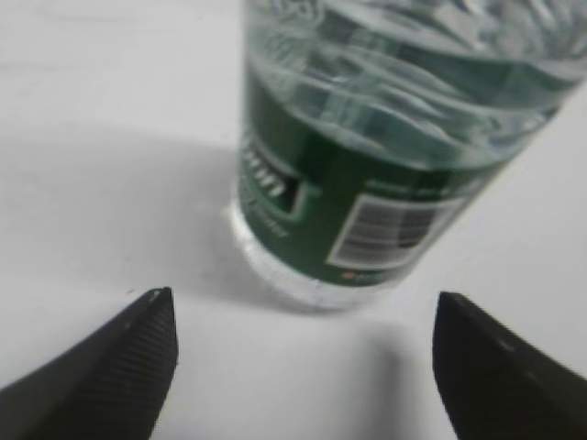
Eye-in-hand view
Depth of point (181, 382) from the viewer?
a. 13 cm
b. 23 cm
c. 42 cm
d. 7 cm
a. 13 cm
does point (21, 226) exceed 30 cm in distance from the camera
a. No
b. Yes
a. No
Could you estimate how far point (513, 176) is from the camera?
a. 20 cm
b. 4 cm
c. 9 cm
d. 43 cm
a. 20 cm
Order point (167, 51) and point (71, 137) by distance to the camera: which is closest?
a. point (167, 51)
b. point (71, 137)
b. point (71, 137)
does point (85, 205) sit further than 30 cm away from the lens
a. No
b. Yes
a. No
What's the camera depth reading for point (253, 379)?
a. 6 cm
b. 3 cm
c. 13 cm
c. 13 cm
Find the real distance, not the image one, between point (181, 382) and point (513, 176).
a. 16 cm
b. 25 cm
c. 6 cm
d. 10 cm
a. 16 cm
